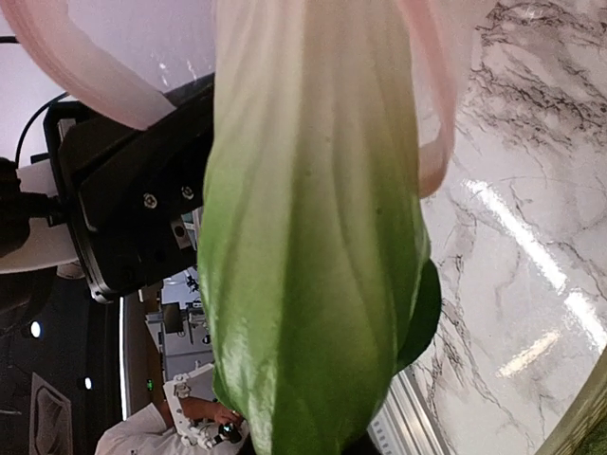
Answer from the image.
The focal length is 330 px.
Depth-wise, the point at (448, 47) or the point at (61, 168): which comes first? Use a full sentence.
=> Between the point at (448, 47) and the point at (61, 168), the one more in the foreground is the point at (61, 168).
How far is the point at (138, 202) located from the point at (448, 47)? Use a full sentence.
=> The vector from the point at (138, 202) to the point at (448, 47) has a length of 0.228 m.
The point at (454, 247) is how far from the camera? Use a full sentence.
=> The point at (454, 247) lies at roughly 0.227 m from the camera.
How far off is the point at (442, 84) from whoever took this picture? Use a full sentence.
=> In this image, the depth of the point at (442, 84) is roughly 0.215 m.
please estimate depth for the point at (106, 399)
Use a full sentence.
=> In camera coordinates, the point at (106, 399) has a depth of 3.534 m.
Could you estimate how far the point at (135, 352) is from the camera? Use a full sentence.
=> The image puts the point at (135, 352) at a depth of 3.902 m.
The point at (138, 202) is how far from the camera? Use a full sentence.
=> From the look of it, the point at (138, 202) is 0.118 m from the camera.
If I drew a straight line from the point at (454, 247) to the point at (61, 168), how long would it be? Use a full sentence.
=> The distance from the point at (454, 247) to the point at (61, 168) is 0.251 m.
